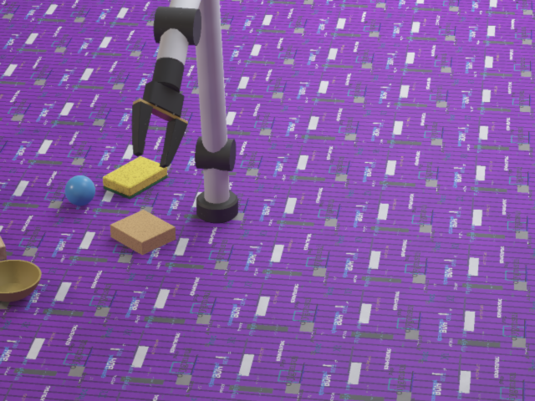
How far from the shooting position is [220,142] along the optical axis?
2.93m

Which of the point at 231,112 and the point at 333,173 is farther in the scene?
the point at 231,112

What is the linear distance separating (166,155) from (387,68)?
1.17 metres

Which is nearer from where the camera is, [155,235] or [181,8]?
[181,8]

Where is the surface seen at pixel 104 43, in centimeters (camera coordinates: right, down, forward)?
(-37.2, -35.8, 371.5)

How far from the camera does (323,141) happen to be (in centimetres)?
327.8

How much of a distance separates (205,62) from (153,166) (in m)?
0.37

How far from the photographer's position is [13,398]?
253.1cm

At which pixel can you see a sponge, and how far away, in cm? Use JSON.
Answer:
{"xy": [135, 177], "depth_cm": 309.9}

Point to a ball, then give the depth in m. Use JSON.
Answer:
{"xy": [79, 190], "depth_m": 3.024}

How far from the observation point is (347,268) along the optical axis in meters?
2.85

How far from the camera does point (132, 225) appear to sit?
294.1cm

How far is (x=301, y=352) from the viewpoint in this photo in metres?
2.63

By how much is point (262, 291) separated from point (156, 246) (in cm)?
24.0

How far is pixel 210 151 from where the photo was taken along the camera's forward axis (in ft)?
9.64

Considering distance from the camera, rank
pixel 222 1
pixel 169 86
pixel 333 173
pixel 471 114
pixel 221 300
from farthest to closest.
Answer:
1. pixel 222 1
2. pixel 471 114
3. pixel 333 173
4. pixel 221 300
5. pixel 169 86

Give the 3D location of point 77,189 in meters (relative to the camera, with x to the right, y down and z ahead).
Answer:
(-0.352, -0.021, 3.024)

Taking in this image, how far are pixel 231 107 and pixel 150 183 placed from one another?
0.38 metres

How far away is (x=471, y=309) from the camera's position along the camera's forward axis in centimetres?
273.7
